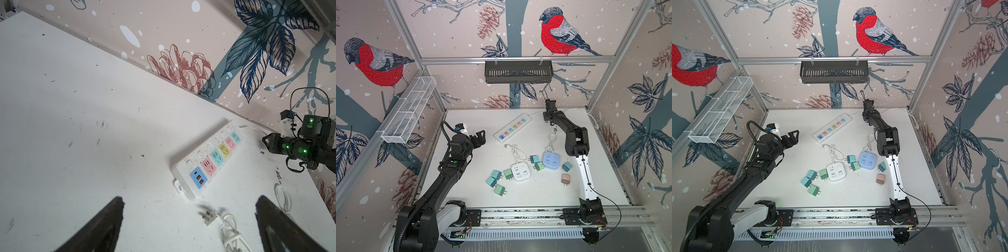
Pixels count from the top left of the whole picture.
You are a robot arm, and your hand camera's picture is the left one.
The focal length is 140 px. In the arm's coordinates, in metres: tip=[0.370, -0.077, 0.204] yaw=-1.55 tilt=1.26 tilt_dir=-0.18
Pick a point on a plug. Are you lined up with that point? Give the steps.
Plug: pixel (207, 217)
Going straight down, the gripper lands at: (120, 237)
Gap right in the picture ≈ 0.157 m
Gap up in the picture ≈ 0.035 m
Picture right, in the arm's axes = (cos(yaw), sin(yaw)) = (cos(-1.55), sin(-1.55)) = (0.021, -1.000)
Picture up, in the arm's axes = (-sin(yaw), cos(yaw)) = (1.000, 0.021)
Move = gap right × picture right + gap up × picture up = 0.157 × (0.021, -1.000) + 0.035 × (1.000, 0.021) = (0.038, -0.156) m
New position = tip + move = (0.370, -0.077) + (0.038, -0.156) = (0.408, -0.233) m
Length of the move = √(0.038² + (-0.156)²) = 0.161 m
Lined up (within 0.02 m)? 0.161 ≥ 0.02, so no
